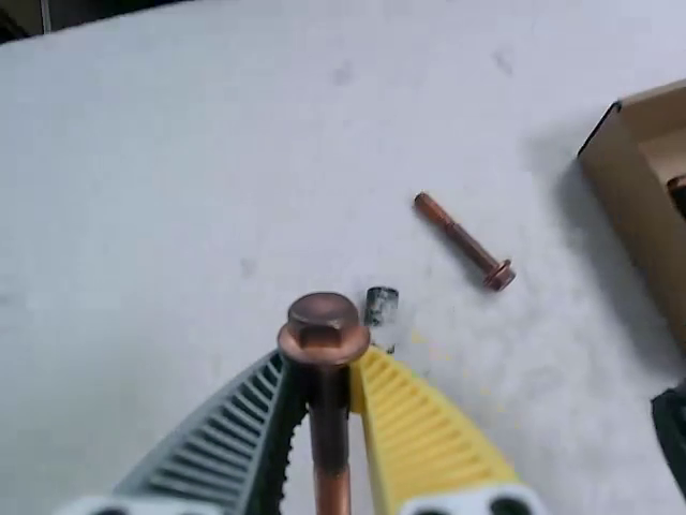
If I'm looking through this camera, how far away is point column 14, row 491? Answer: Approximately 25.0 cm
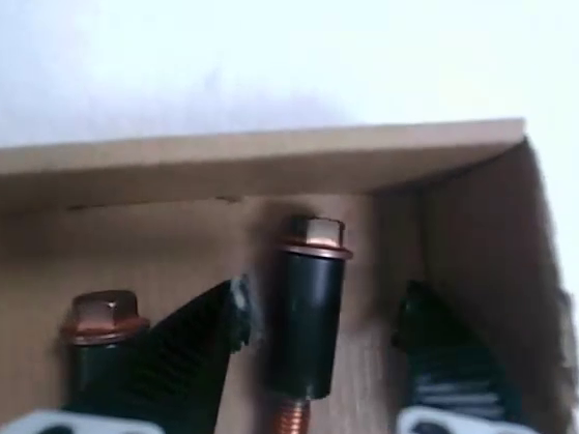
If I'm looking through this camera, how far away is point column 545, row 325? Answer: Approximately 9.2 cm
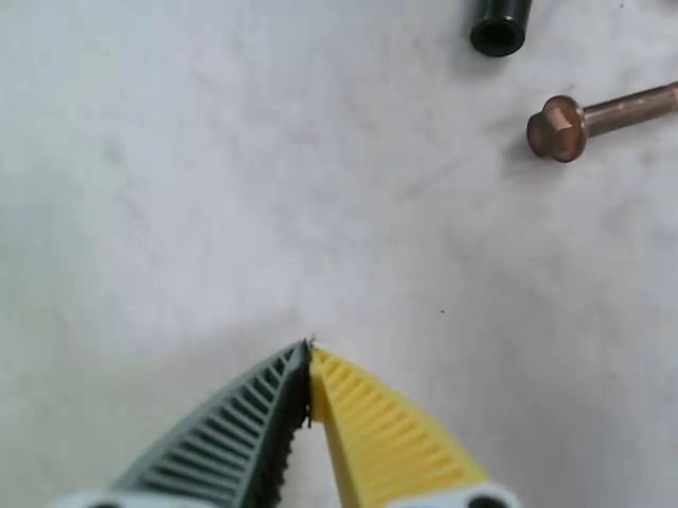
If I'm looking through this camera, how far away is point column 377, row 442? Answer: Approximately 9.4 cm
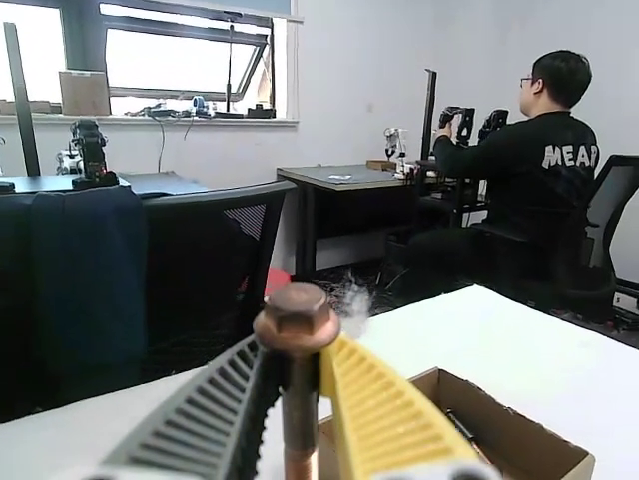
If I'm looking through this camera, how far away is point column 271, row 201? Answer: Approximately 70.9 cm
